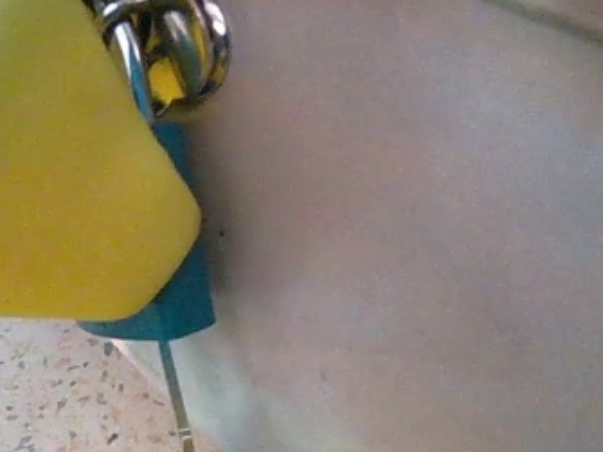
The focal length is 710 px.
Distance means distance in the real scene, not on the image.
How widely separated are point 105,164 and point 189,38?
0.021m

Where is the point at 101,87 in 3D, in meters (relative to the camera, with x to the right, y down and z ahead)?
(-0.017, -0.012, 0.060)

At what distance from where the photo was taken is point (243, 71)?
3.02 inches

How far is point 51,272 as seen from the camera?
0.207ft

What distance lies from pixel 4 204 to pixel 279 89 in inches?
1.23

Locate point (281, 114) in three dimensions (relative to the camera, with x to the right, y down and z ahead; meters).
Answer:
(-0.002, -0.012, 0.075)

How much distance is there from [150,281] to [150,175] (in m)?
0.013

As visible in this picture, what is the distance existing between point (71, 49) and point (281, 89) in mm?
24

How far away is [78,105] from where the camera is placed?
59 mm

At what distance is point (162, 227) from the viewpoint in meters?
0.074

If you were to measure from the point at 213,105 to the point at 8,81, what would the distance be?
32 millimetres

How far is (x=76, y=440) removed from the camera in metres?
0.189

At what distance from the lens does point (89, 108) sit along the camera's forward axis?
0.196ft

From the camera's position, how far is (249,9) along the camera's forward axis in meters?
0.073

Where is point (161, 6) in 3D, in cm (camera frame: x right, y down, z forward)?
(-1.5, -2.4, 7.6)

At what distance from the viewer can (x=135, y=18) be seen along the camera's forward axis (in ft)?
0.250

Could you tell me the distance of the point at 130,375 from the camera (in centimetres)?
20.1
